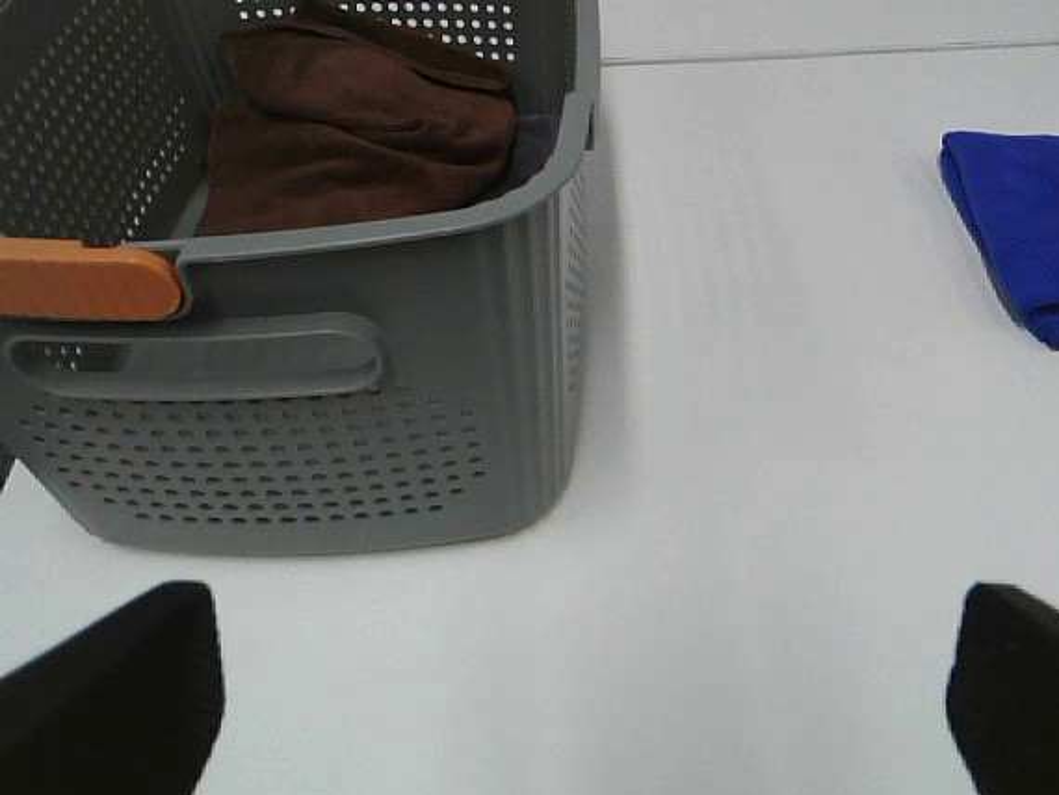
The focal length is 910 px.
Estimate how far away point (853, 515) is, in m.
0.405
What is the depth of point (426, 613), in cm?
38.4
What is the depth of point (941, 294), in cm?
49.2
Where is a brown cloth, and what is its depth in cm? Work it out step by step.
Location: (353, 121)
Edges: (211, 122), (514, 97)
Apparent size = sqrt((514 - 211)^2 + (122 - 97)^2) = 304 px
Real size ≈ 17.9 cm
Depth = focal length * real size / apparent size = 910 * 17.9 / 304 = 53.6 cm
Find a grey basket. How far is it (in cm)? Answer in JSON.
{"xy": [316, 390], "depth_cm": 30.2}
